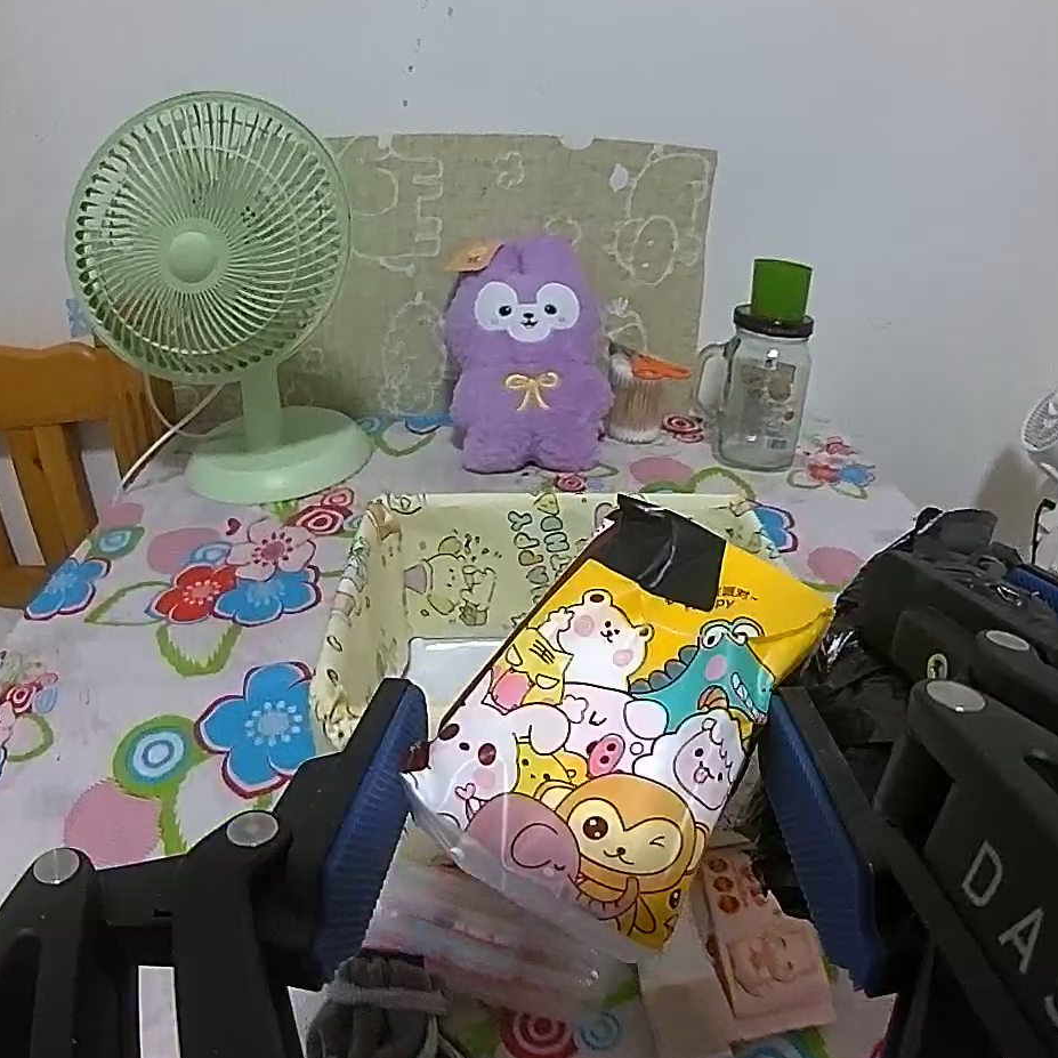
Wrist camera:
To make the green desk fan as far from the camera as the purple plush toy, which way would the green desk fan need to move, away from the camera or toward the camera?

away from the camera

Which direction, right or left as seen by the camera, moves the yellow cartoon-printed tissue pack horizontally farther from the green desk fan?

right

From the viewpoint of someone standing in front of the camera but facing away from the lens, on which side, left or right, does the purple plush toy sit relative to the green desk fan?

right

In a depth map from this camera where larger values mean farther, would the yellow cartoon-printed tissue pack have a smaller value than the green desk fan?

yes

Which item needs only a narrow doorway for the arm to carry it through, the yellow cartoon-printed tissue pack or the purple plush toy?

the yellow cartoon-printed tissue pack

